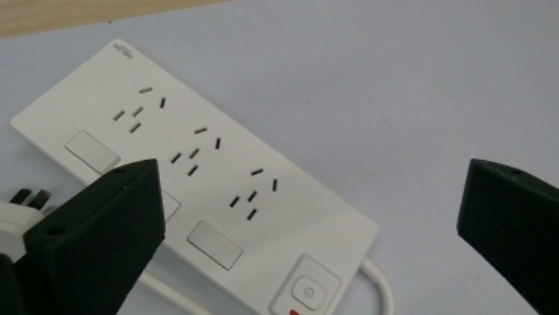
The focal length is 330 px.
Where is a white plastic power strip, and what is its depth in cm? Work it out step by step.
Pixel: (198, 187)
Edges: (62, 82), (344, 289)
Span in pixels = √((344 - 62)² + (289 - 82)²) = 350 px
Real span ≈ 21.0 cm
Distance from the camera = focal length × real span / span in pixels = 330 × 21.0 / 350 = 19.8 cm
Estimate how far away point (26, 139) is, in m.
0.186
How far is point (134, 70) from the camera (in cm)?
21.0
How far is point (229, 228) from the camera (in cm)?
18.8
